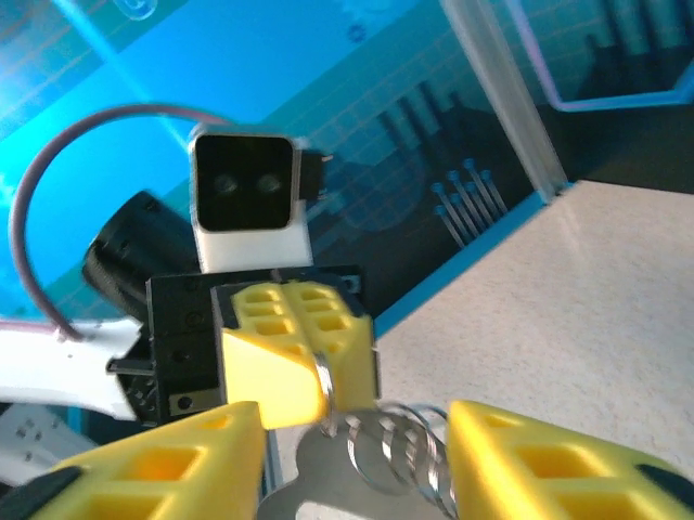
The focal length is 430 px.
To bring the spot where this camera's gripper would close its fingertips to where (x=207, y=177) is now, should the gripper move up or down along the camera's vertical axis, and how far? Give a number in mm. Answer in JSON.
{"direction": "up", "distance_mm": 70}

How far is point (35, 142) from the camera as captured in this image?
60.8 cm

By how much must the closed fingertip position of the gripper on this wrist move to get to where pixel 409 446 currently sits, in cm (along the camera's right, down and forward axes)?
(1.5, 1.5, 2.1)

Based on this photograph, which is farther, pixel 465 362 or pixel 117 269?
pixel 465 362

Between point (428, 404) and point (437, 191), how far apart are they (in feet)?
1.309

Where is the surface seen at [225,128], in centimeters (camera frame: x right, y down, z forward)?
(-5.0, -5.5, 17.0)

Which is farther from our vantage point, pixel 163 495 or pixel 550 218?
pixel 550 218

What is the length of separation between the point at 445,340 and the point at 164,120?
544 mm

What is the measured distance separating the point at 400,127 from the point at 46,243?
1.979 feet

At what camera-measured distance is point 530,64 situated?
690 mm

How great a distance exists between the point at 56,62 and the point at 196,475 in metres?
0.725

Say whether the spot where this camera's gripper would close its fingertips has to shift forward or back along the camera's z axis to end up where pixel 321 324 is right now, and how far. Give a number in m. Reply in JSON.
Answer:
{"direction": "forward", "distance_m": 0.055}

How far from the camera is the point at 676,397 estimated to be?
39.4cm

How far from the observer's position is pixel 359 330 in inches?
5.57

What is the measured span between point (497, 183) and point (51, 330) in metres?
0.744

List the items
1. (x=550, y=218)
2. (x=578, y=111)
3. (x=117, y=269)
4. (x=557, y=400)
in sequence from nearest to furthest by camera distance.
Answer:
(x=117, y=269) → (x=557, y=400) → (x=578, y=111) → (x=550, y=218)

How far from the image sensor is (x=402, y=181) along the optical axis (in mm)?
771

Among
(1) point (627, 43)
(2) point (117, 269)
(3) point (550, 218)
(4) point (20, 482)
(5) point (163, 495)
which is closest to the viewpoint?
(5) point (163, 495)

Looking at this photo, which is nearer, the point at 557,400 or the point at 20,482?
the point at 20,482

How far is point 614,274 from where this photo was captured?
21.66 inches

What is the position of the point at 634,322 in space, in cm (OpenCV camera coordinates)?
(32.6, 6.6, 47.9)

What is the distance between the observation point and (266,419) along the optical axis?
0.125 m

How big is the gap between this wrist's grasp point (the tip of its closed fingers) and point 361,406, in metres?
0.037

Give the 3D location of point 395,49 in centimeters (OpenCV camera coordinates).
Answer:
(7.8, -35.9, 70.3)

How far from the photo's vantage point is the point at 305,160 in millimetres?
183

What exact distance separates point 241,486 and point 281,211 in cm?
12.8

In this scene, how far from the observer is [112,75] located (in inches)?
24.00
